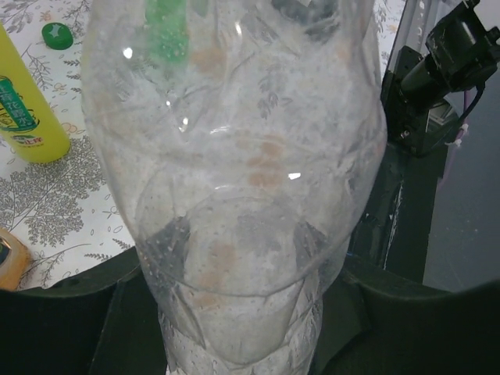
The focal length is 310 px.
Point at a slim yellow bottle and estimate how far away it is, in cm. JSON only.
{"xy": [30, 128], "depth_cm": 25.1}
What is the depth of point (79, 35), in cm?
36.3
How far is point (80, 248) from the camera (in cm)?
28.8
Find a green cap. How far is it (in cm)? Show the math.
Location: (58, 38)
Endpoints: (57, 23), (57, 49)
Apparent size = 49 − 23 = 26 px
Physical size ≈ 3.0 cm
Distance from the camera = focal length × physical size / apparent size = 310 × 3.0 / 26 = 35.8 cm
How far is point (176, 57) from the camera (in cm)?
39.3
